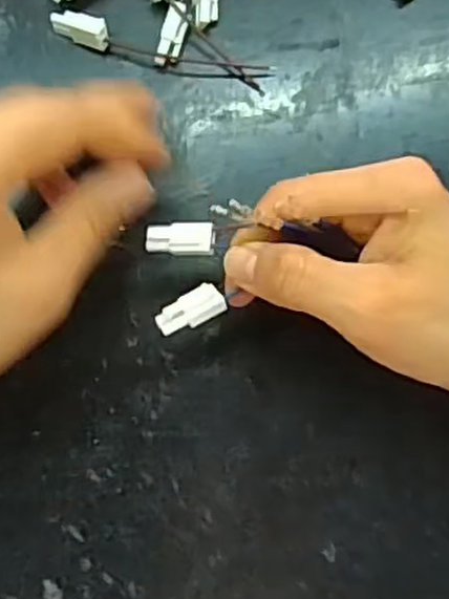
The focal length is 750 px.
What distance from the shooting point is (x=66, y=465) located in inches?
12.20

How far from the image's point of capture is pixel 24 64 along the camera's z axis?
1.048 ft

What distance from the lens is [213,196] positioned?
316mm

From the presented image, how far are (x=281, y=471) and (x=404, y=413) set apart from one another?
55 millimetres

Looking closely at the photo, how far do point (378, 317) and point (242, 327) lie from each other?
0.261ft

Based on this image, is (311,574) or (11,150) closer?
(11,150)

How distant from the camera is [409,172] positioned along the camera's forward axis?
0.248 metres

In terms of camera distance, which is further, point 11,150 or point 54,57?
point 54,57

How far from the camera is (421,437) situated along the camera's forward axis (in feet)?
1.005

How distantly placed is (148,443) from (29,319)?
9.2 centimetres

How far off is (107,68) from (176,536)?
19.8 centimetres

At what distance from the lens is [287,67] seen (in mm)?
320

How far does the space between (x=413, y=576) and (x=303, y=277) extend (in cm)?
14.2

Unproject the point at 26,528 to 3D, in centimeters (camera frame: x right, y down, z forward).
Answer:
(-8.3, 9.6, 30.9)

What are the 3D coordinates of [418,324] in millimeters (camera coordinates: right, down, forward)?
(61, 8, 242)

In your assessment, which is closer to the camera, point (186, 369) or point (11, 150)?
point (11, 150)

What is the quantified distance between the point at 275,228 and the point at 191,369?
3.28 inches

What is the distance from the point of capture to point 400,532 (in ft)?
1.006

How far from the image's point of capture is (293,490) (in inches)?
12.07

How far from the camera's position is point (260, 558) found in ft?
1.003

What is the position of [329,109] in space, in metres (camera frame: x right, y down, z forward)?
(0.044, -0.079, 0.319)
